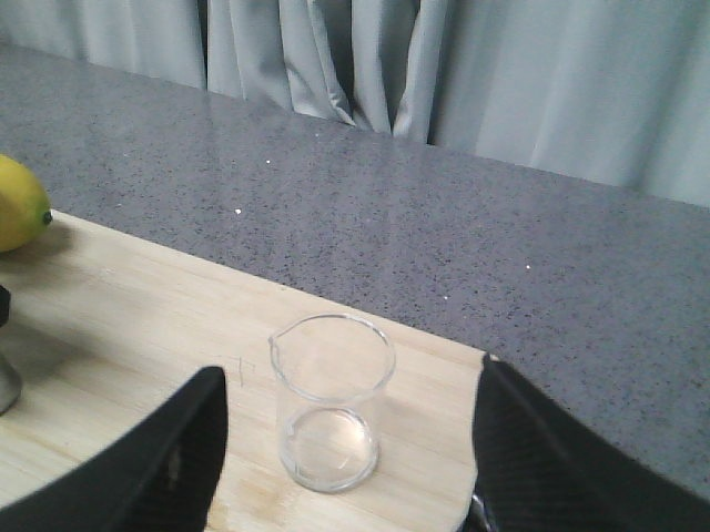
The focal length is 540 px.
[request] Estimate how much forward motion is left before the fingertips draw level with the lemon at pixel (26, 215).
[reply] Around 21.9 cm forward.
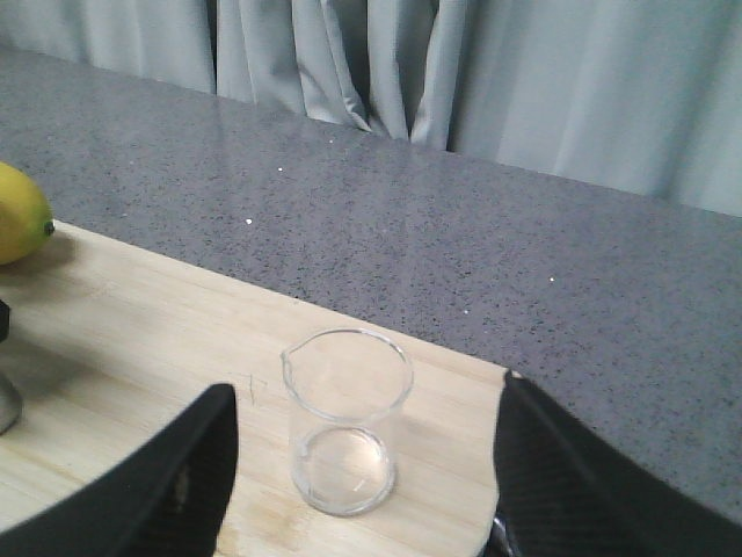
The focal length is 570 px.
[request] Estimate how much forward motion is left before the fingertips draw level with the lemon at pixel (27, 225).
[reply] Around 21.9 cm forward.
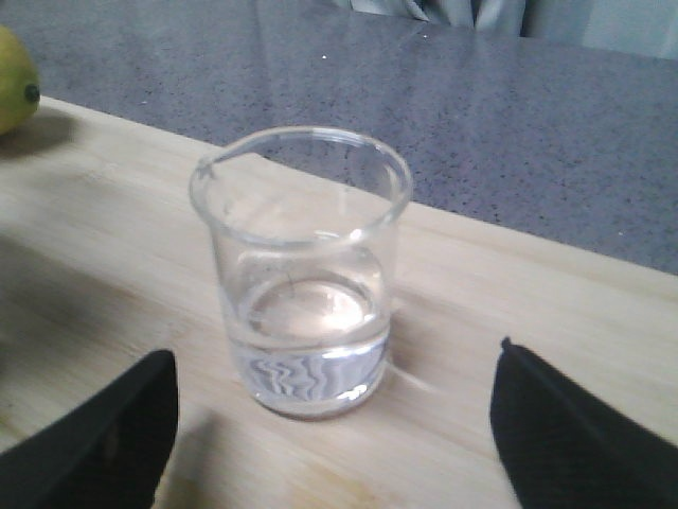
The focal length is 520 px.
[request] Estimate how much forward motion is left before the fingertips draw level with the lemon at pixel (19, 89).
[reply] Around 14.6 cm forward.
